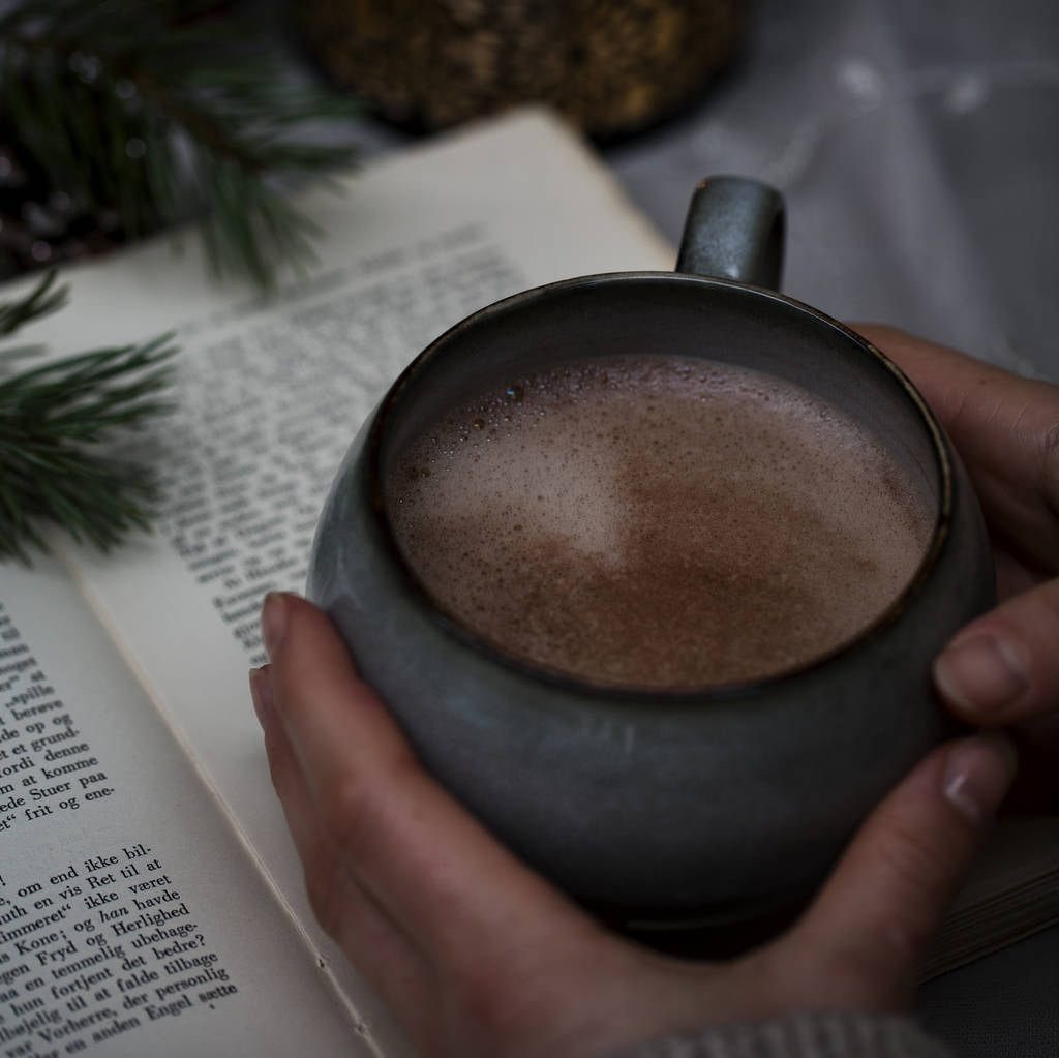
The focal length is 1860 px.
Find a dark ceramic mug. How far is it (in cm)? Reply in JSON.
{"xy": [663, 750], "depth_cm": 27.4}
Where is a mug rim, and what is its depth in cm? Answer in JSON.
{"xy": [632, 690], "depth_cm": 27.3}
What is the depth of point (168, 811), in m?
0.365
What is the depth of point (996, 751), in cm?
29.8
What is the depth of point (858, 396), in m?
0.334
